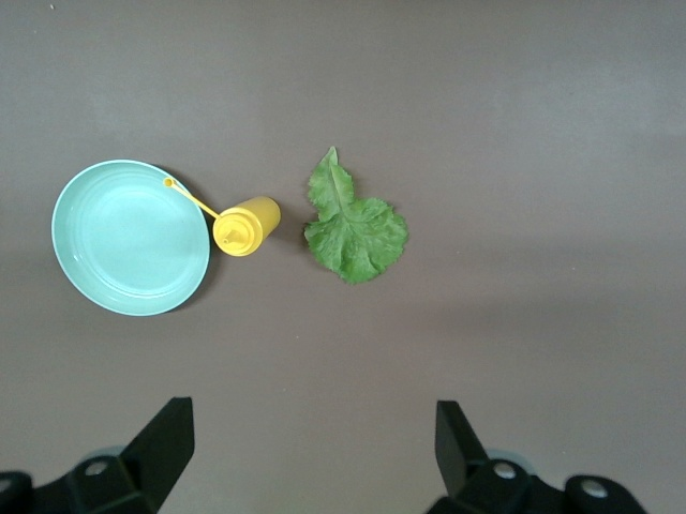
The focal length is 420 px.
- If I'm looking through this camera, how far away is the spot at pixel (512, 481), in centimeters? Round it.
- 10cm
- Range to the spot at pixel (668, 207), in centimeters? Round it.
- 52cm
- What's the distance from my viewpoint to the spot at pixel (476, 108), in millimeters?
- 501mm
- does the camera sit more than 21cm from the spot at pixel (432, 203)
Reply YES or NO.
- YES
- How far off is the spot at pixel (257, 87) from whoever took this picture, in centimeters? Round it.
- 50cm
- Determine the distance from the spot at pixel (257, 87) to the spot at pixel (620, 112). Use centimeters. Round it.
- 44cm
